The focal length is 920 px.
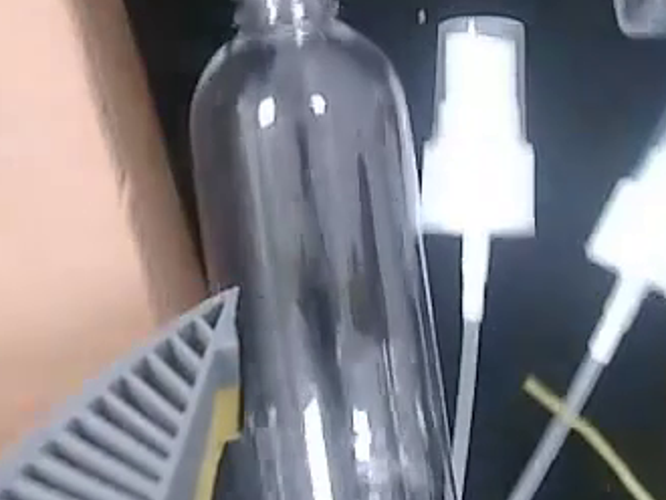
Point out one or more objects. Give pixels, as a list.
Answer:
- uncapped bottle (315, 263)

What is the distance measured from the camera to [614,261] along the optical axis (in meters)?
0.198

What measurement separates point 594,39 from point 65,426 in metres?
0.146

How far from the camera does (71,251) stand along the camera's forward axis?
0.205 meters

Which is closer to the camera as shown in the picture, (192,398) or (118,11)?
(192,398)

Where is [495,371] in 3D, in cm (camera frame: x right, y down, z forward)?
(3.6, 2.7, 20.3)

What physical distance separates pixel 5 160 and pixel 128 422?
0.122 m

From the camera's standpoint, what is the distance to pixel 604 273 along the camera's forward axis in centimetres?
20.0

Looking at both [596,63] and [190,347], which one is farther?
[596,63]

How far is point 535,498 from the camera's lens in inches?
8.05

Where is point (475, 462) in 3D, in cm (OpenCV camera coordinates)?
(3.1, 4.7, 20.5)

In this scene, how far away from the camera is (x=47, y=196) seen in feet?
0.672

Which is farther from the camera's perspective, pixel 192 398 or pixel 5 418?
pixel 5 418

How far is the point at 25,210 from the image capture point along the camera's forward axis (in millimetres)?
205

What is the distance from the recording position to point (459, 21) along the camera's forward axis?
19.4 cm

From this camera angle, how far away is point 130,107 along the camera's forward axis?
0.189 metres

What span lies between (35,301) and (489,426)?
0.340 ft

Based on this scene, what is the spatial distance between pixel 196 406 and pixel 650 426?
0.421 ft
